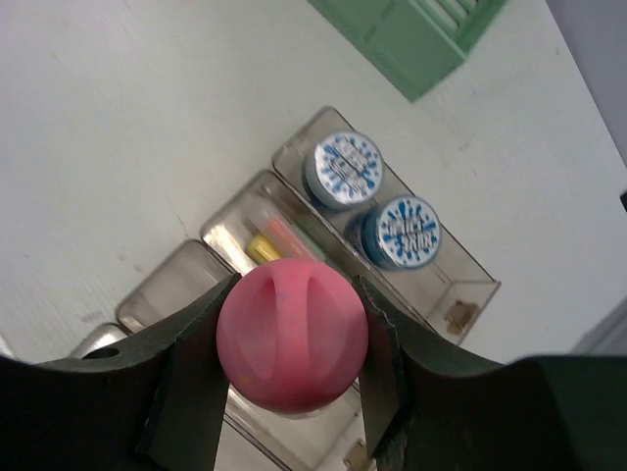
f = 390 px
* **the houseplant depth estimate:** Houseplant not found
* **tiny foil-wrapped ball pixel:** No tiny foil-wrapped ball in view
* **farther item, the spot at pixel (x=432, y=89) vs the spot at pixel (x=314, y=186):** The spot at pixel (x=432, y=89)
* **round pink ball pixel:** (x=292, y=343)
